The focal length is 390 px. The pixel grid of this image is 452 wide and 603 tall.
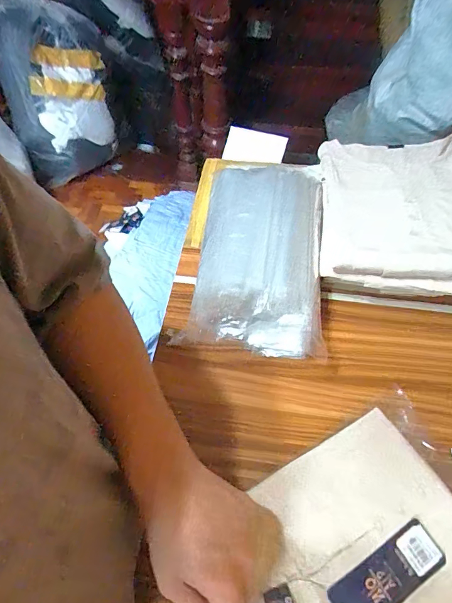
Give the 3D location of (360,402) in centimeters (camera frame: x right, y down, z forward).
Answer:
(17.1, 12.9, 50.0)

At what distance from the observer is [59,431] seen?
0.24 metres

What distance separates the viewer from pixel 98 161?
1851mm

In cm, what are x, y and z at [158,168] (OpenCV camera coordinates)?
(-32.8, -64.8, 190.3)

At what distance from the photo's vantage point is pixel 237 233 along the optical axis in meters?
0.55

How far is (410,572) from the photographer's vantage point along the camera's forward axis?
0.38m

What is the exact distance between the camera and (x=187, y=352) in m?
0.54

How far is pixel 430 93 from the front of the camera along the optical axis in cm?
113.3

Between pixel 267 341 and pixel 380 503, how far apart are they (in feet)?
0.73

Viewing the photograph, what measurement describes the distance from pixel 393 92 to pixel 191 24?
0.69m

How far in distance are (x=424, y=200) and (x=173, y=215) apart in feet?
2.30

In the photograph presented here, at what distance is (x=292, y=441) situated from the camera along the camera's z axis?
47.7 cm

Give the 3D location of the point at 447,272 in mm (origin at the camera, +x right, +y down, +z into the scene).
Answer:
(287, -37, 508)

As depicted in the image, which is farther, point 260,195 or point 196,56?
point 196,56

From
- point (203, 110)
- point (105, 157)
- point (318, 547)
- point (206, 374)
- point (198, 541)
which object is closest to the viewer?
point (198, 541)

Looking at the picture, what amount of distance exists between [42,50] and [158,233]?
1.07 metres

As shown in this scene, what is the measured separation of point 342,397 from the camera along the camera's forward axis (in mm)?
505

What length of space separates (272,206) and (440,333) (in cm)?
29.5

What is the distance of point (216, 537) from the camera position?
0.32 meters

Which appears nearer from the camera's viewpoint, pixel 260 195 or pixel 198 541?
pixel 198 541

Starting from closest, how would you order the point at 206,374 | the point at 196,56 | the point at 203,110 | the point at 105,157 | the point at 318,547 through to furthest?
the point at 318,547
the point at 206,374
the point at 196,56
the point at 203,110
the point at 105,157

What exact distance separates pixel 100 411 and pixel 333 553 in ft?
0.88
